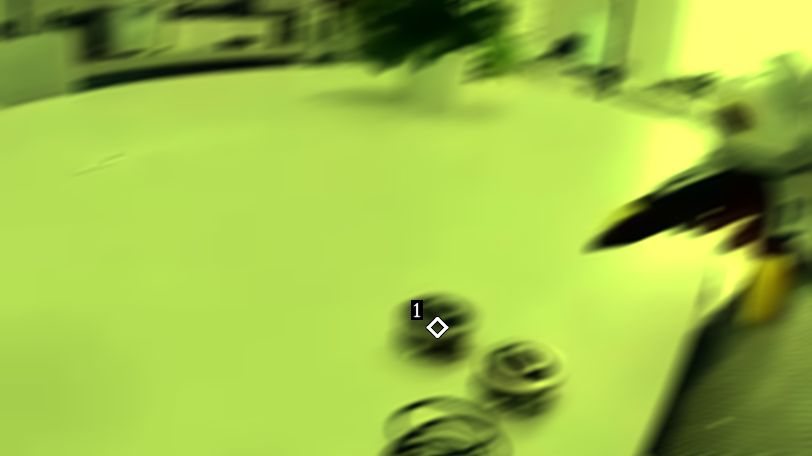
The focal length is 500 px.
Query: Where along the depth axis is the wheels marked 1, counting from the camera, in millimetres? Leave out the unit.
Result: 273
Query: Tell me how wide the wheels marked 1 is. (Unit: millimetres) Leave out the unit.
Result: 39
